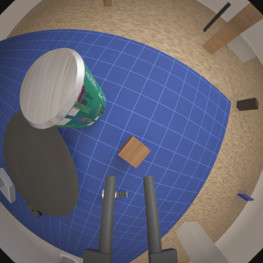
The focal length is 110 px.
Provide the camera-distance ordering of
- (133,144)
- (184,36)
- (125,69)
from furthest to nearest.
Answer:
(184,36) > (125,69) > (133,144)

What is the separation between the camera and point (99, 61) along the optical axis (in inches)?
6.57

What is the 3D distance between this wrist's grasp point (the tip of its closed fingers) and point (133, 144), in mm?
47

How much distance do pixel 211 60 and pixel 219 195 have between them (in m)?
2.284

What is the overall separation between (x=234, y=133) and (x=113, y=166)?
1.968 meters

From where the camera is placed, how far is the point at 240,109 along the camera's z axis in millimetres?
1142

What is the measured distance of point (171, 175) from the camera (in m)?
0.187

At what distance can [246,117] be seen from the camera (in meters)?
1.224

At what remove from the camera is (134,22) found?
1.015m

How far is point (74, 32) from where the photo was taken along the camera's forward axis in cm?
15.7

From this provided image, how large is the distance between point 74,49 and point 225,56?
7.988 ft

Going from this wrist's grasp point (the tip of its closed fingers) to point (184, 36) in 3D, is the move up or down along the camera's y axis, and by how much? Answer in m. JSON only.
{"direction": "up", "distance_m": 1.500}

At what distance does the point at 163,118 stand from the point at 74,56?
15.7 cm

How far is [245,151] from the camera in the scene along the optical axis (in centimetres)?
125.8

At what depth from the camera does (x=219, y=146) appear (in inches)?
7.59

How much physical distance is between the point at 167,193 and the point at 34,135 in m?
0.297

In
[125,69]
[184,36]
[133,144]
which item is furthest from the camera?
[184,36]

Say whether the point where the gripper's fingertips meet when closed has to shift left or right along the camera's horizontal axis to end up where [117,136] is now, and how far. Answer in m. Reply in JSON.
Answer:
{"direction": "left", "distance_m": 0.021}

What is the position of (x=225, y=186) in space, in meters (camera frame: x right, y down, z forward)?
(1.668, 0.982, 1.254)

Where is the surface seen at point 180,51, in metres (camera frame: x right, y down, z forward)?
(0.657, -1.072, 1.082)

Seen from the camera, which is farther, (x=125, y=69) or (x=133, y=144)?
(x=125, y=69)

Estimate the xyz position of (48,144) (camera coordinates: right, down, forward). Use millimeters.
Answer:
(-153, 23, 161)

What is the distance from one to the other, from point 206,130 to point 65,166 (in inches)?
10.97

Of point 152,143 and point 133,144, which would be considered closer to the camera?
point 133,144

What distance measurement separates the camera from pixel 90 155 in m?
0.175

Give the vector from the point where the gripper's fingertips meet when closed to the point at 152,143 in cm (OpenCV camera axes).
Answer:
(3.8, -3.1, 6.8)
